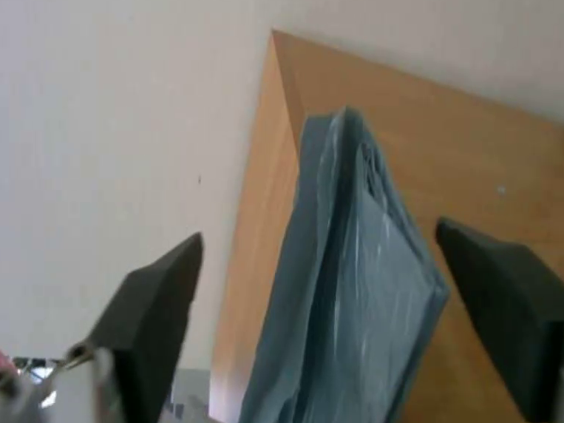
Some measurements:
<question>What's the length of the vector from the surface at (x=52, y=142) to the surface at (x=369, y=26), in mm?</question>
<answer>361</answer>
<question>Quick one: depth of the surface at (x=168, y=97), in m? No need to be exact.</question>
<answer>0.40</answer>
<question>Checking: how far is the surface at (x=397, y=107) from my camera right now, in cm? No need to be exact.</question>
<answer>33</answer>
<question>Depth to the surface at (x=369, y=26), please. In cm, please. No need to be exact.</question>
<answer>39</answer>
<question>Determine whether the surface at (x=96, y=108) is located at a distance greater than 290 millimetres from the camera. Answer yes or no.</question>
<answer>yes</answer>
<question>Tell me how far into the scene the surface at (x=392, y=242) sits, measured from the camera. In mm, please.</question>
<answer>101</answer>
